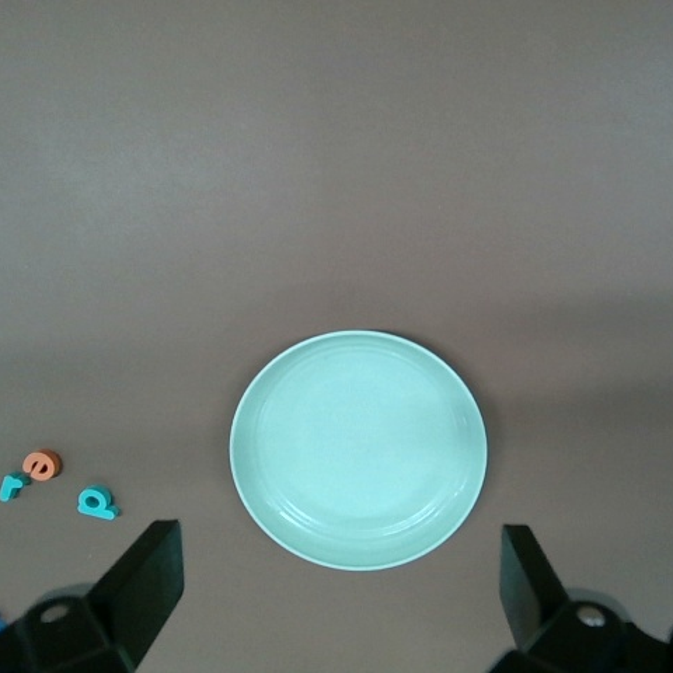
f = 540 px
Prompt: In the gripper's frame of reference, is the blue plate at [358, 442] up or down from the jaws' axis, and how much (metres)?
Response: You'd move 0.055 metres down.

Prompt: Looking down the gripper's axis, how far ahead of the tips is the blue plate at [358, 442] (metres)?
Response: It's 0.270 metres.

